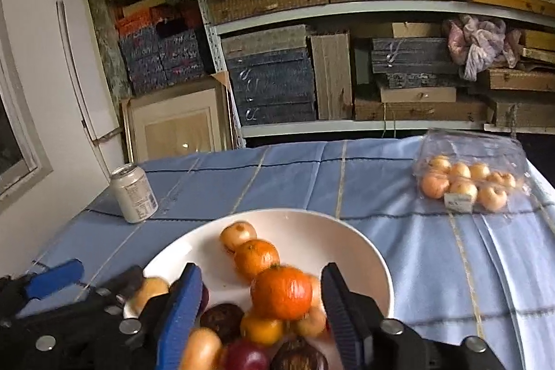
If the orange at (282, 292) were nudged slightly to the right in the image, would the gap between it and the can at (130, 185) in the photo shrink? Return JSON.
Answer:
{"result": "no"}
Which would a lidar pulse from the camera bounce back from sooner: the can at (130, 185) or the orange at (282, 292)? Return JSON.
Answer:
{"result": "the orange"}
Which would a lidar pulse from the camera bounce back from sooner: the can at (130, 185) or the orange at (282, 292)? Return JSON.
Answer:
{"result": "the orange"}
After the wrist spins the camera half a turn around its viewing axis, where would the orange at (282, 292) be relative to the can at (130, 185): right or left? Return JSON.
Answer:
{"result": "left"}
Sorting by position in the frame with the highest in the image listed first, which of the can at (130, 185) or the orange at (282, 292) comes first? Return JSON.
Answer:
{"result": "the can"}
